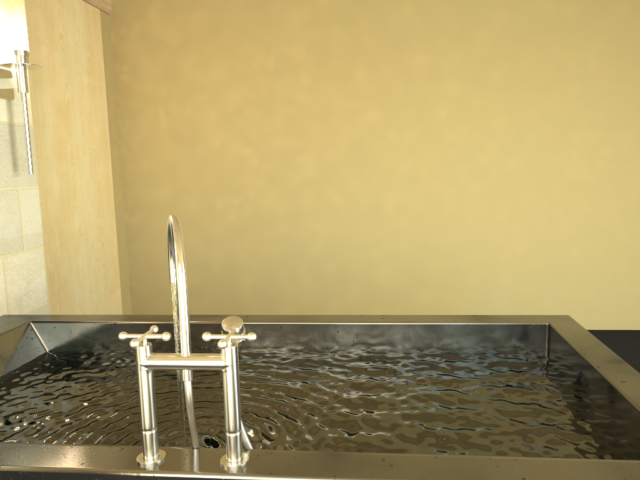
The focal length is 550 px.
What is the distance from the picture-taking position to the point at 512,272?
420 centimetres

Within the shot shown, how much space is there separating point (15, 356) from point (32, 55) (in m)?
2.15

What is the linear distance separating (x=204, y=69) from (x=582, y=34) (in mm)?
2783

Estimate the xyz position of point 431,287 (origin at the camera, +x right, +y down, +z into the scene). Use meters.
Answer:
(0.86, 0.43, 4.29)

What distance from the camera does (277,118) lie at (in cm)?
426

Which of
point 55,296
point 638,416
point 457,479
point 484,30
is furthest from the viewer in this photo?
point 484,30

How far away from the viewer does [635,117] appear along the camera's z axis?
13.0 ft

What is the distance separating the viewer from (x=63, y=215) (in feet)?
11.9

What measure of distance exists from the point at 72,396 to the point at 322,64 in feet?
10.4

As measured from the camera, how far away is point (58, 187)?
3571 mm

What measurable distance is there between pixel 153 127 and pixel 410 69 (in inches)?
80.4

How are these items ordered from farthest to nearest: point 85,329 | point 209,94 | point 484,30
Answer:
point 209,94
point 484,30
point 85,329

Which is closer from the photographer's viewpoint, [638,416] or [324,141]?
[638,416]

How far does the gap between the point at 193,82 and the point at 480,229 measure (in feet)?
8.13

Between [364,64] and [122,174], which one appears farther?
[122,174]

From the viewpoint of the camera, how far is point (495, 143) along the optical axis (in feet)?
13.5

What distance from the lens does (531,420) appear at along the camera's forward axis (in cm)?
141

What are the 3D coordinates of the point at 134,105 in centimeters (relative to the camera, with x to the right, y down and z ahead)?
(-147, -100, 438)

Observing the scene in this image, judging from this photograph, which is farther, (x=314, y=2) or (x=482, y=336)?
(x=314, y=2)

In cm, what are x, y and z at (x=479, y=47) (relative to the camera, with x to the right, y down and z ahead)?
(116, -134, 404)

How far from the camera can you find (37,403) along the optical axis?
1.61 meters

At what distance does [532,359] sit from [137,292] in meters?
3.51

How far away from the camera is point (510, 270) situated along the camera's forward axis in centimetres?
421
